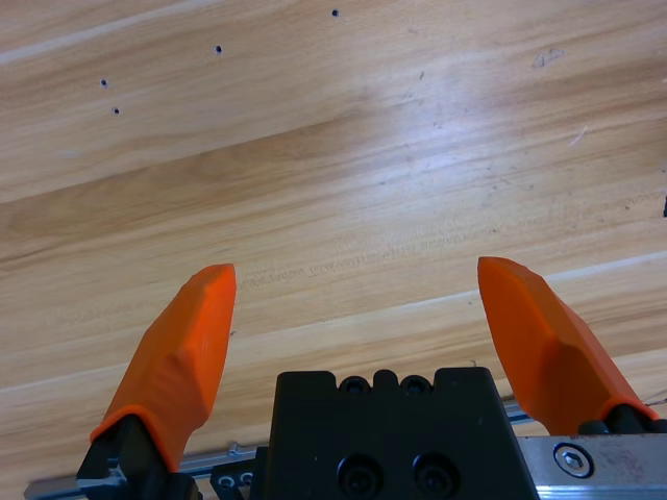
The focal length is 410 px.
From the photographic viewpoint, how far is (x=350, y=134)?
0.249m

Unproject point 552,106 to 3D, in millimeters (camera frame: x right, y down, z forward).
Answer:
(132, -88, 243)

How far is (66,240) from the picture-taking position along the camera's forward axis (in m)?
0.276

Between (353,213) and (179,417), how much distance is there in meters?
0.195

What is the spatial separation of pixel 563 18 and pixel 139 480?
0.278 meters

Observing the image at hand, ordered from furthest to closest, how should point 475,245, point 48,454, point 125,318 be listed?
point 48,454
point 125,318
point 475,245

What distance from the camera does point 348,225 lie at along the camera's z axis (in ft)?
0.901

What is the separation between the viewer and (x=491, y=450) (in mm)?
64

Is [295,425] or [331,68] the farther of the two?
[331,68]

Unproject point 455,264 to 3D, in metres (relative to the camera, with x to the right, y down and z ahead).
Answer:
(0.087, 0.008, 0.289)

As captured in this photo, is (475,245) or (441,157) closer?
(441,157)

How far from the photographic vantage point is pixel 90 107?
0.239m

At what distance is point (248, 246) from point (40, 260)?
0.147 m

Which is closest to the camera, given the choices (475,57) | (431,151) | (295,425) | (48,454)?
(295,425)

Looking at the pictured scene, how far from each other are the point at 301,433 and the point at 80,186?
0.258 meters

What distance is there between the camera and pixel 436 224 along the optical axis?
0.275 meters

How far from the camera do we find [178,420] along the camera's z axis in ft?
0.302

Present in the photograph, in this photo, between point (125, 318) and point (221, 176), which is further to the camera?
point (125, 318)

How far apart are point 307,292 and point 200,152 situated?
0.119m

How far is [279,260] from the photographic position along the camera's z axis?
0.286 metres

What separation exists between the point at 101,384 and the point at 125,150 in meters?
0.200

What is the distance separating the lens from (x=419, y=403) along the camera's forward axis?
0.073m

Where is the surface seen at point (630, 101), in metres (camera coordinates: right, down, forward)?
(0.177, -0.091, 0.242)
